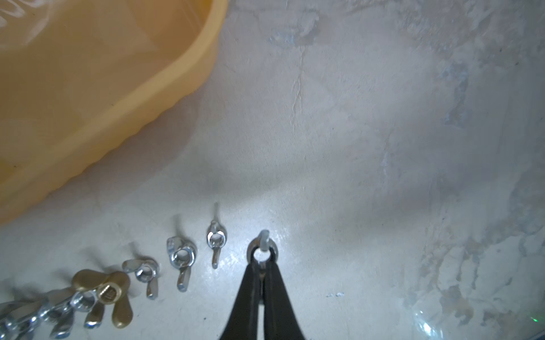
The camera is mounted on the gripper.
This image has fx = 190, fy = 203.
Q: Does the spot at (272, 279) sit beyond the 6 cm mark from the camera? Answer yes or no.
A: Yes
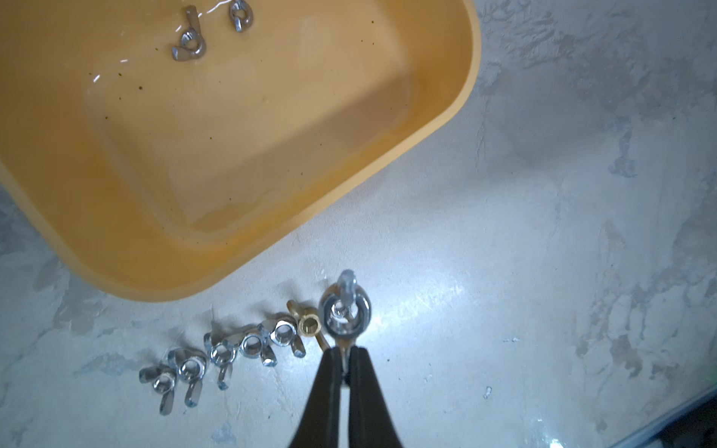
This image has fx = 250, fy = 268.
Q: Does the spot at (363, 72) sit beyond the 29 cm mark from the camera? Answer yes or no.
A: No
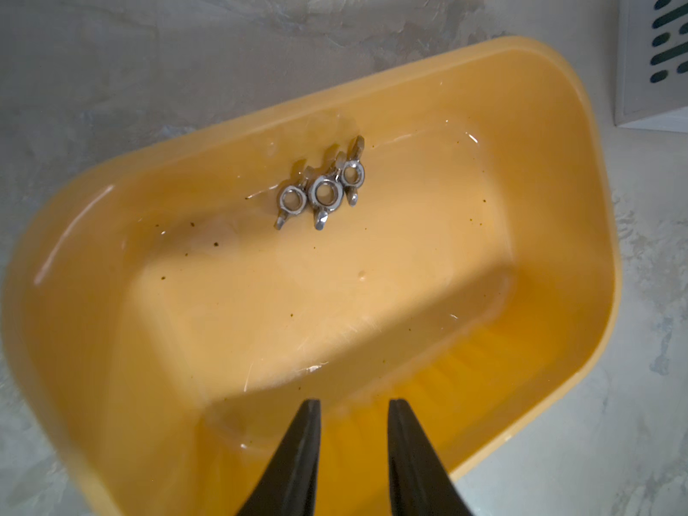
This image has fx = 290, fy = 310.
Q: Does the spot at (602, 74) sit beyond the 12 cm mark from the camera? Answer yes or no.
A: Yes
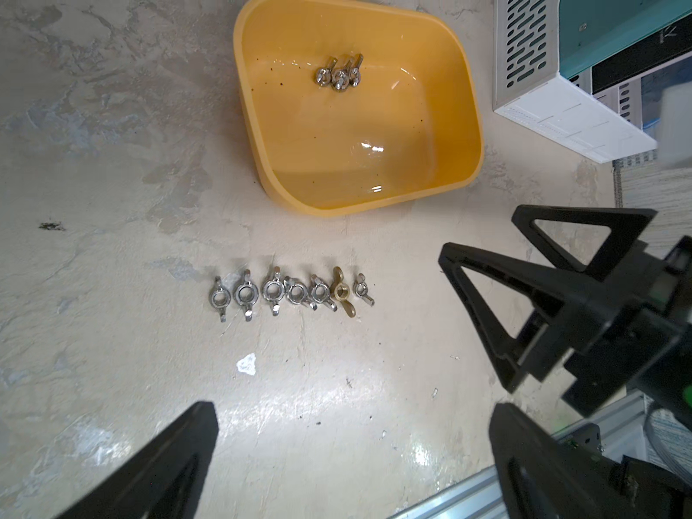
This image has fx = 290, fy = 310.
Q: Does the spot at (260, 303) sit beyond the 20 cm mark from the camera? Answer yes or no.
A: Yes
